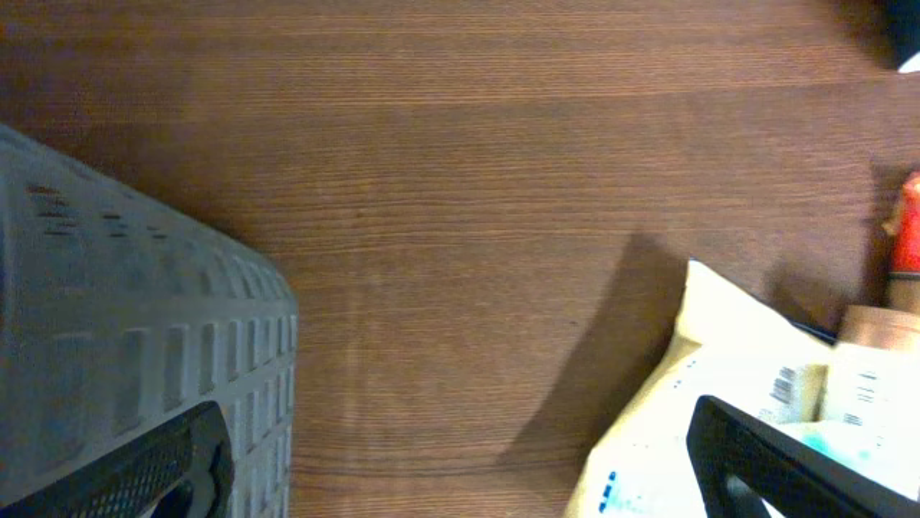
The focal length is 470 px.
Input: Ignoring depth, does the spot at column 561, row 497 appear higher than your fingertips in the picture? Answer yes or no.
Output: No.
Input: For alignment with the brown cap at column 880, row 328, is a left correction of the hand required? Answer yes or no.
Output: No.
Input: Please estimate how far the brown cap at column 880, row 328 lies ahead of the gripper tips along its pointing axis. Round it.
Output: 0.17 m.
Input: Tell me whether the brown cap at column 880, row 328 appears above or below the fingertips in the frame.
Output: Above.
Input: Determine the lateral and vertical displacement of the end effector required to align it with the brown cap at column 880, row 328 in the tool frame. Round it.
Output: Right 0.27 m, down 0.10 m.
